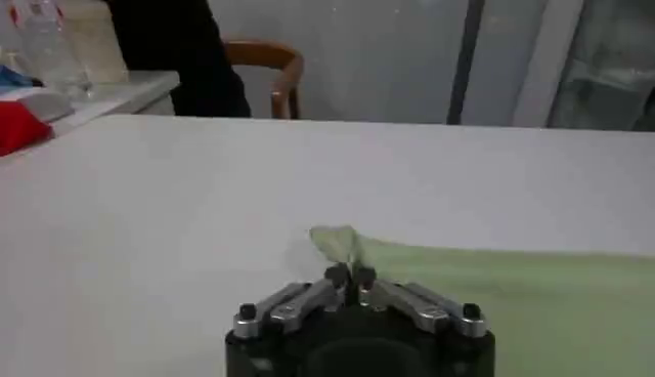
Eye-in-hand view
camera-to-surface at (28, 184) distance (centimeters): 32.6
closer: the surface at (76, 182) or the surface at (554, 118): surface at (76, 182)
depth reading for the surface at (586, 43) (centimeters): 115.6
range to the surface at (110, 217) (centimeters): 28.1
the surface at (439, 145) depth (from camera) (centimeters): 39.1
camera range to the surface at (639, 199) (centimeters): 29.8
